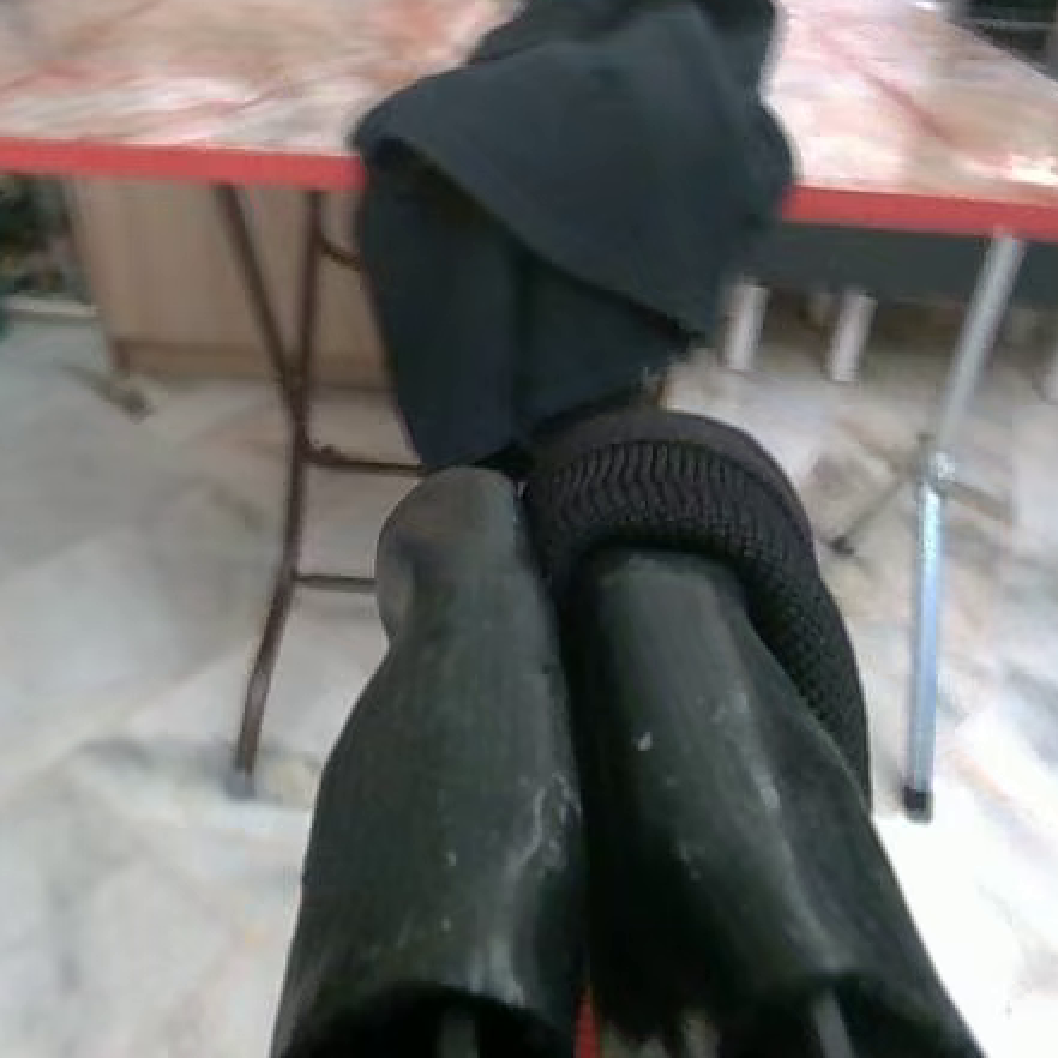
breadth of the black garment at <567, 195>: 22.9 centimeters
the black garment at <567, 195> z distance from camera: 45.7 centimeters
